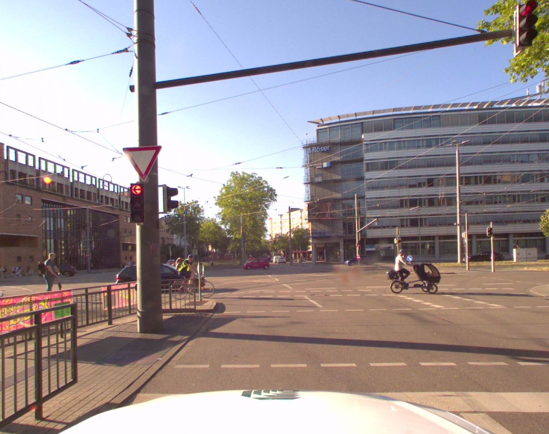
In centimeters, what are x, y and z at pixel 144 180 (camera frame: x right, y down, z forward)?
(-279, -76, 755)

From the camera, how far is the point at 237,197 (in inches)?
2658

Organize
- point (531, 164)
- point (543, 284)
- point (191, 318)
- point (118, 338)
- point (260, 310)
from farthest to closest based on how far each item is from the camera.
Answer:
point (531, 164), point (543, 284), point (260, 310), point (191, 318), point (118, 338)

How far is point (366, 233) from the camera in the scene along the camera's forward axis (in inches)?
2397

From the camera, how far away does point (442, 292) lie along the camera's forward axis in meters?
14.2

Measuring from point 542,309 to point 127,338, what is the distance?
34.9ft

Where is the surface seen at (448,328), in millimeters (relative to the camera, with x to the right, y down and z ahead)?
(3585, 2292, 7199)

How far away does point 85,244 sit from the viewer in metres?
60.4

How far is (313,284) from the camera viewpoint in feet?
63.0

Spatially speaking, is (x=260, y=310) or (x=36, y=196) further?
(x=36, y=196)

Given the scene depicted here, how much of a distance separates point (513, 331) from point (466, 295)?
6.75 metres

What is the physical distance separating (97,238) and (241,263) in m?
29.9

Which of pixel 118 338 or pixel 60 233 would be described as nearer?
pixel 118 338

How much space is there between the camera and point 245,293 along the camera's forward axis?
15387 mm

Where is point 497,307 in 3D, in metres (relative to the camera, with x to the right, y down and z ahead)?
(6.41, 2.58, 10.10)

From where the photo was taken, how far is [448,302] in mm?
11125

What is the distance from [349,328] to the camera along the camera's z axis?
24.1 ft

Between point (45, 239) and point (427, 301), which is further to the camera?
point (45, 239)

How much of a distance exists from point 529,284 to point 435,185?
152 ft

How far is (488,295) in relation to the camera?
12948 mm

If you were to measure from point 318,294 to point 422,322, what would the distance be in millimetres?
6382

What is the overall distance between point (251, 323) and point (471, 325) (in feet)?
16.1

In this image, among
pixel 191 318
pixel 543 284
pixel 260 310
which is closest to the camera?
pixel 191 318
